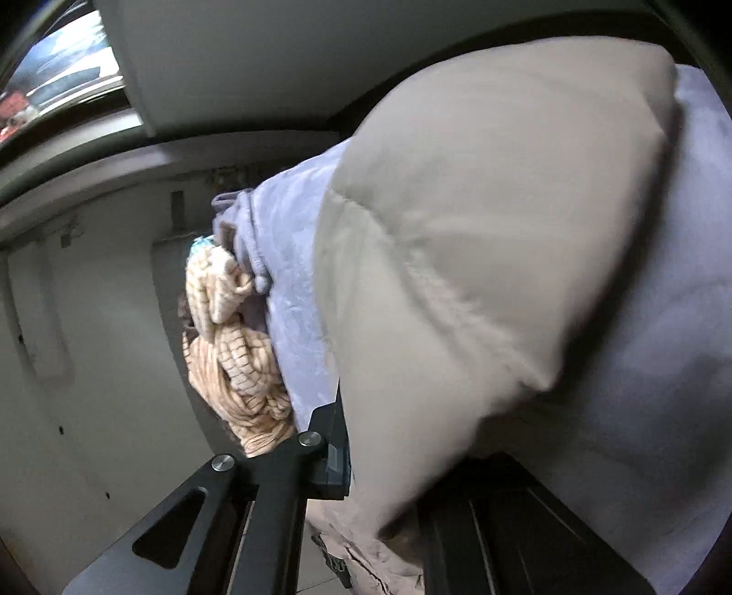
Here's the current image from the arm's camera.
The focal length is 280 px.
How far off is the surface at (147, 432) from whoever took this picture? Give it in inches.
The distance between the lens and the surface at (147, 432) is 54.2 in.
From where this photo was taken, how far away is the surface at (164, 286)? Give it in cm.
In camera coordinates, the surface at (164, 286) has a depth of 130.9 cm.
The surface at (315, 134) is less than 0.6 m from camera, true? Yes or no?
No
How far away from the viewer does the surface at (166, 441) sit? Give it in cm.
The surface at (166, 441) appears at a camera distance of 145.1 cm.
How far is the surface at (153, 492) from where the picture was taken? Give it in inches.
The camera sees the surface at (153, 492) at a depth of 54.6 in.
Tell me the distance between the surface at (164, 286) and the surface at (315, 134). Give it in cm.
Measured point to point, the surface at (164, 286) and the surface at (315, 134) are 115.8 cm apart.
